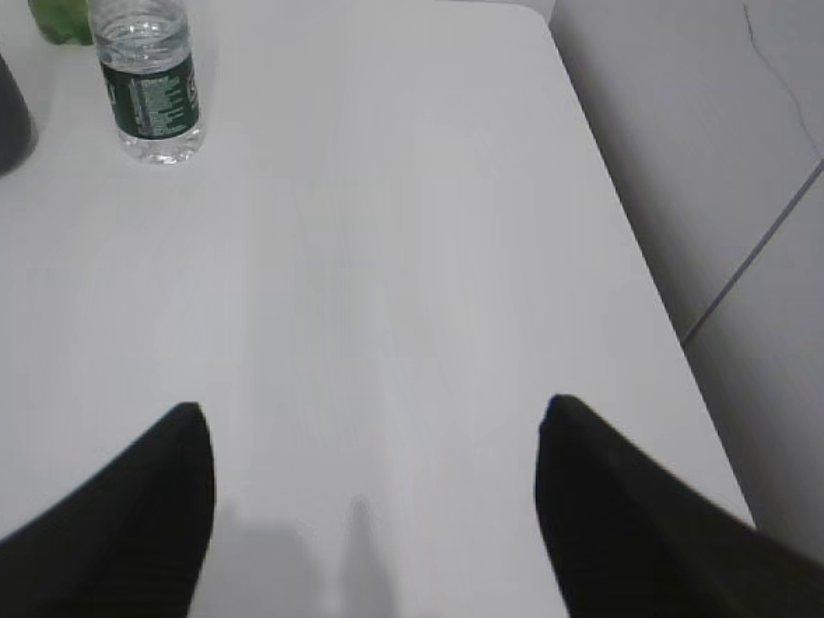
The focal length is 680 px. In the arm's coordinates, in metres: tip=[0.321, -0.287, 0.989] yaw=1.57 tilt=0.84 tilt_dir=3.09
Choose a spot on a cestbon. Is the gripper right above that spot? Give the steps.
Cestbon: at (147, 81)
Spot straight below the gripper: (347, 554)
Error right in the picture: about -0.121 m
Error up in the picture: about 0.270 m
Picture right, in the arm's axes = (cos(yaw), sin(yaw)) = (cos(1.57), sin(1.57)) = (0.001, 1.000)
Picture up, in the arm's axes = (-sin(yaw), cos(yaw)) = (-1.000, 0.001)
Move = error right * picture right + error up * picture up = -0.121 * (0.001, 1.000) + 0.270 * (-1.000, 0.001) = (-0.270, -0.121) m
Target = tip + move = (0.321, -0.287) + (-0.270, -0.121) = (0.051, -0.408) m
Distance to move = sqrt((-0.270)^2 + (-0.121)^2) = 0.296 m
Lined up (within 0.02 m)? 0.296 >= 0.02, so no
